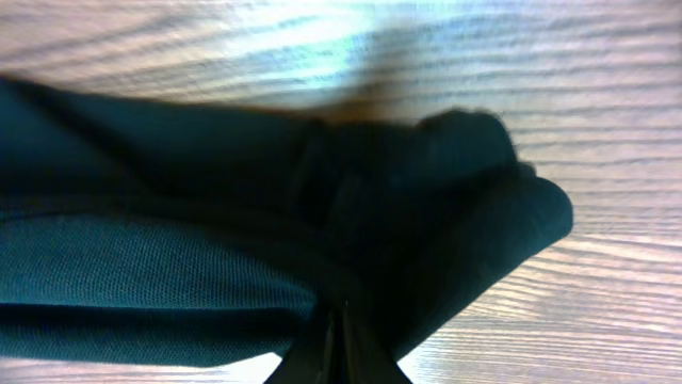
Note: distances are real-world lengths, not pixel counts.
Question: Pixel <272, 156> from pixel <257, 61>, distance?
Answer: 5.5 cm

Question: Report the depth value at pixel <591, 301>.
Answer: 22.9 cm

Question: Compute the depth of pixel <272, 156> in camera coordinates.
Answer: 21.1 cm

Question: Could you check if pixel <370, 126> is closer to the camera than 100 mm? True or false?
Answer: false

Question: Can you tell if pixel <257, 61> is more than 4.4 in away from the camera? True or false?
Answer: true

